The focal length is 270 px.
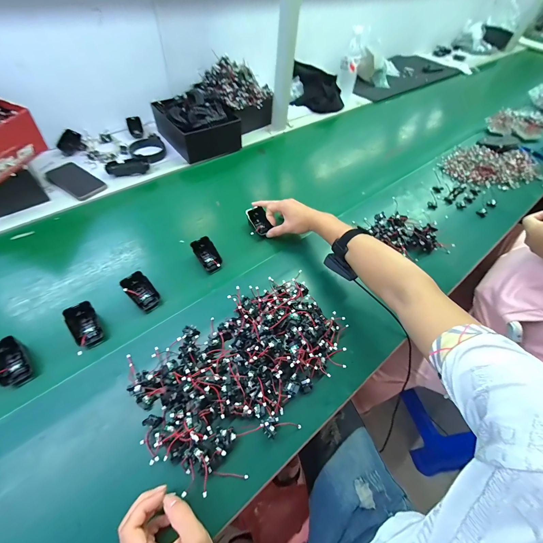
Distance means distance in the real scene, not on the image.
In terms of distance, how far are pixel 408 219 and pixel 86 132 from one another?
0.937 m

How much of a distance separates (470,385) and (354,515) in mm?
337

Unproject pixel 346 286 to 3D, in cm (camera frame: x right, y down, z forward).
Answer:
(16.6, 3.3, 58.7)

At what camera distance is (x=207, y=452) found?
1.226ft

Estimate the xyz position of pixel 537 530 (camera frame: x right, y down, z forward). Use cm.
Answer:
(18.9, 18.3, 18.9)

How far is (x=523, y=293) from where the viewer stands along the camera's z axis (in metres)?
0.543

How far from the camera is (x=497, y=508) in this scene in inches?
8.52

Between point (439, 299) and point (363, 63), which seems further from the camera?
point (363, 63)

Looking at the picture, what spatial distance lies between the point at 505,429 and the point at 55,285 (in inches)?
26.95

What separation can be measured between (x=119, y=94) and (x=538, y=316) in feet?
3.875

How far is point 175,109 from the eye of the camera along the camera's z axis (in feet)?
2.461

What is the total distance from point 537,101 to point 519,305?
142.5 centimetres

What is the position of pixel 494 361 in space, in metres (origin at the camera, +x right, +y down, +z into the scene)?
(0.226, 0.092, 0.270)

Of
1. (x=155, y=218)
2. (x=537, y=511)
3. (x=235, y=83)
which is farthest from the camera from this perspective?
(x=155, y=218)

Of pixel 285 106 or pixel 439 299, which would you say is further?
pixel 285 106

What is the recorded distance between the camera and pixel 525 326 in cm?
52.0

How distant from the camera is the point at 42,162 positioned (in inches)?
28.32

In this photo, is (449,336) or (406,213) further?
(406,213)

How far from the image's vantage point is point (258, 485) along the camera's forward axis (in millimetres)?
367

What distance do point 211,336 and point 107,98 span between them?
2.649 feet

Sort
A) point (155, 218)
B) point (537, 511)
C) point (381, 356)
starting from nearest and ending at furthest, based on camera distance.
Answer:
point (537, 511) → point (381, 356) → point (155, 218)

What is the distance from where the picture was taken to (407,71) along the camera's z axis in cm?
142.5

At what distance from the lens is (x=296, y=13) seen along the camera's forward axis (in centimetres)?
69.2
